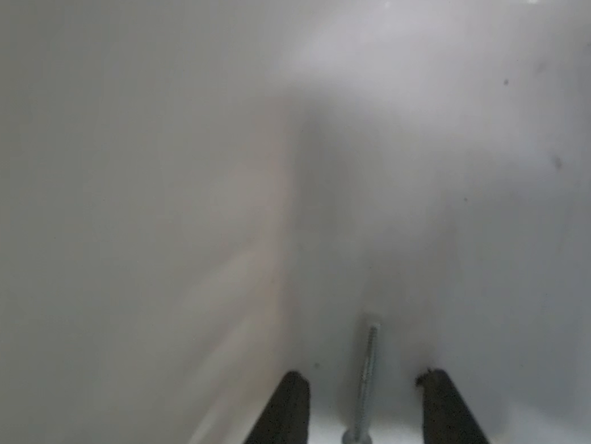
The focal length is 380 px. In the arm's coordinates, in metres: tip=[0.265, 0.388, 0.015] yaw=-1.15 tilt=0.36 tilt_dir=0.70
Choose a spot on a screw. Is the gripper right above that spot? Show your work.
Screw: at (354, 440)
Spot straight below the gripper: (346, 387)
Offset right in the image ≈ 0.003 m
Offset up in the image ≈ -0.013 m
Image right, in the arm's axes = (cos(yaw), sin(yaw)) = (cos(-1.15), sin(-1.15)) = (0.408, -0.913)
Image up, in the arm's axes = (-sin(yaw), cos(yaw)) = (0.913, 0.408)
Move = offset right × image right + offset up × image up = 0.003 × (0.408, -0.913) + (-0.013) × (0.913, 0.408) = (-0.011, -0.008) m
Goal = tip + move = (0.265, 0.388) + (-0.011, -0.008) = (0.254, 0.380) m
Distance to move = √((-0.011)² + (-0.008)²) = 0.014 m
Lined up (within 0.02 m)? 0.014 < 0.02, so yes
